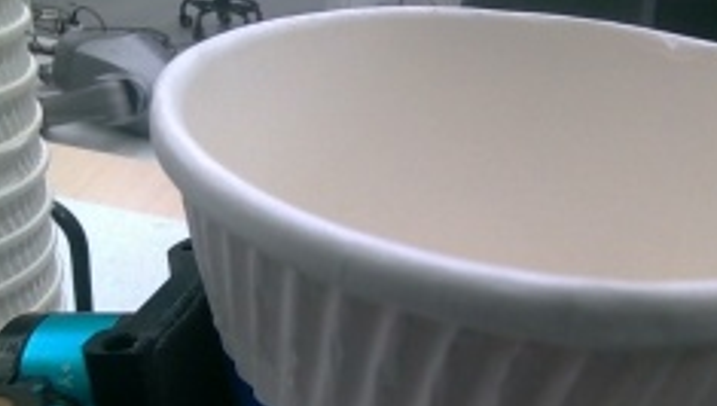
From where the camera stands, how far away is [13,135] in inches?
8.02

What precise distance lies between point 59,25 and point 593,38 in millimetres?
2957

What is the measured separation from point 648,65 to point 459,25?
31mm

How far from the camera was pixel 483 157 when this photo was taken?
113mm

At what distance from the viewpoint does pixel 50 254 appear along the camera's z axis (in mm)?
232

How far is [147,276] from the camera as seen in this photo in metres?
0.446

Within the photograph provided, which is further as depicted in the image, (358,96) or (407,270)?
(358,96)

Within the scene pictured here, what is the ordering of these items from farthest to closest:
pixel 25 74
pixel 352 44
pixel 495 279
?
1. pixel 25 74
2. pixel 352 44
3. pixel 495 279

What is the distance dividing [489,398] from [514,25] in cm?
7.6

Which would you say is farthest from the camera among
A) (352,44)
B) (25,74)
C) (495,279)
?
(25,74)

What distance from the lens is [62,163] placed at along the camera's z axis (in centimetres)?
58.6

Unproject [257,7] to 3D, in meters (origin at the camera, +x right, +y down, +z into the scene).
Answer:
(-0.459, -0.910, 3.263)

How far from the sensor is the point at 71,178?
1.847ft

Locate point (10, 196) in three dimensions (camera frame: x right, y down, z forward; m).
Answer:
(-0.100, -0.001, 0.205)

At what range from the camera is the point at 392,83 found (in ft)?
0.356

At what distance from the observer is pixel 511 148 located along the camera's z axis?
11.3 centimetres

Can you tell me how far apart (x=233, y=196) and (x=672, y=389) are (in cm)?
3.8

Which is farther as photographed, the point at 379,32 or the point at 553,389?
the point at 379,32

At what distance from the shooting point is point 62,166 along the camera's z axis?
1.911ft

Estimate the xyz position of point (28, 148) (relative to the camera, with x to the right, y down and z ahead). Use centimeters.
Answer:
(-9.7, -1.6, 21.0)

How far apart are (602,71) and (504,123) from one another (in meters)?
0.018

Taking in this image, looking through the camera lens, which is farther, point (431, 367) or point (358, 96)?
point (358, 96)

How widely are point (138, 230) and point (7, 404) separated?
440 mm
